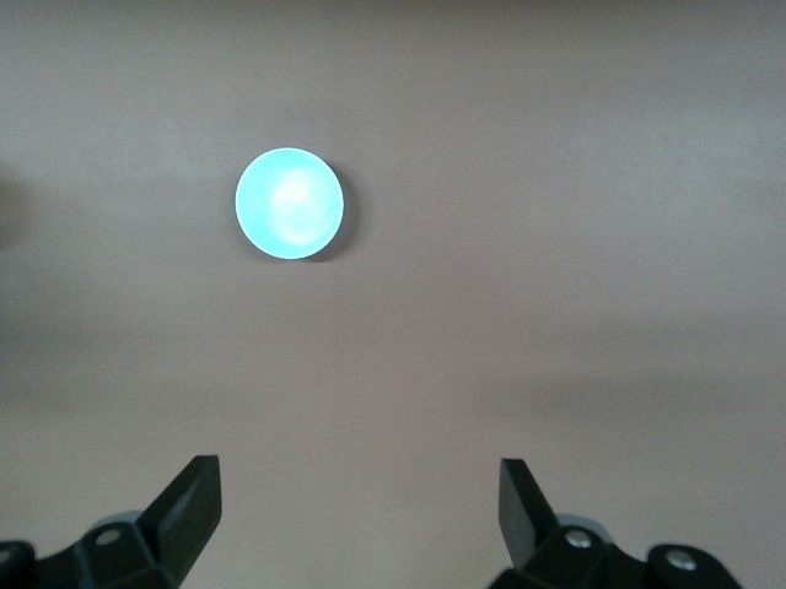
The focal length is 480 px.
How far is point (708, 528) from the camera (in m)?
0.599
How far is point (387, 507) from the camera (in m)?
0.613
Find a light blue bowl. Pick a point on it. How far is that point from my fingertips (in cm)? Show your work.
Where the fingertips would meet: pixel (364, 469), depth ≈ 16.4 cm
Light blue bowl: pixel (287, 196), depth ≈ 55.2 cm
Ahead = object depth − fingertip depth = 55.2 − 16.4 = 38.8 cm
Right of the fingertips ≈ -11.5 cm
Down from the fingertips ≈ -17.5 cm
Straight-line distance = √(ahead² + right² + down²) = √(38.8² + (-11.5)² + (-17.5)²) = 44.1 cm
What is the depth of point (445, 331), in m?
0.576
